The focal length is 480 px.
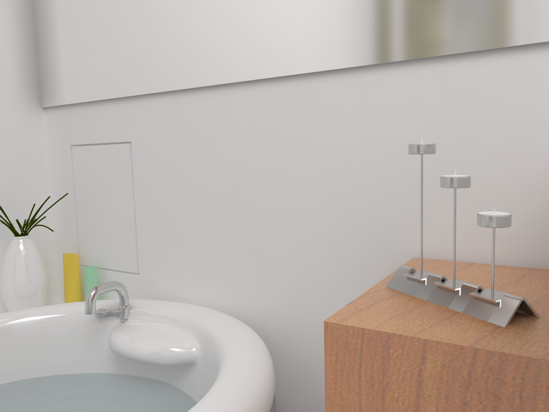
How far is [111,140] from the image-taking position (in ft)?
3.95

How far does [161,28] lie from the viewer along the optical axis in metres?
1.06

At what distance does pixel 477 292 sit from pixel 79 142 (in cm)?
108

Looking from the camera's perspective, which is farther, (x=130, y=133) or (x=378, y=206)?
(x=130, y=133)

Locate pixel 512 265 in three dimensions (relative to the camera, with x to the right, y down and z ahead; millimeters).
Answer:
(374, 93, 745)

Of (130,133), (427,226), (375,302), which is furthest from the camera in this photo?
(130,133)

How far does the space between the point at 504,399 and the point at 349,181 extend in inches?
19.7

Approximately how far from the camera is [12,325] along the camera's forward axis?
1.01 metres

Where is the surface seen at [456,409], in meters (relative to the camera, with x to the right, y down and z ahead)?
(0.17, 0.20, 0.46)

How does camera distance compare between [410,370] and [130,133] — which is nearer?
[410,370]

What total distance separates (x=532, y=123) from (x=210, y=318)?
67 centimetres

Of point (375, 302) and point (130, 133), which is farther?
point (130, 133)

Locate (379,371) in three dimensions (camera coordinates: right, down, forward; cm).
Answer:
(11, 17, 49)

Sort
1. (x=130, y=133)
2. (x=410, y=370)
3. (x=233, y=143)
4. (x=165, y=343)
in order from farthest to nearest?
(x=130, y=133)
(x=233, y=143)
(x=165, y=343)
(x=410, y=370)

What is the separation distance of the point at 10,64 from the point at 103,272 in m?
0.60

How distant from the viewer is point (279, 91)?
3.06ft

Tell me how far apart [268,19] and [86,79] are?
558 mm

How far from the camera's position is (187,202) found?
1090mm

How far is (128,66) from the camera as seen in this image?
1131mm

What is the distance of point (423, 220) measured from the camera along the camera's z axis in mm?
812

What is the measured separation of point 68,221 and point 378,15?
0.99m

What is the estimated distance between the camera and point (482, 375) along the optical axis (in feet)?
1.45

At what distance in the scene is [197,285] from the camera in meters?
1.10
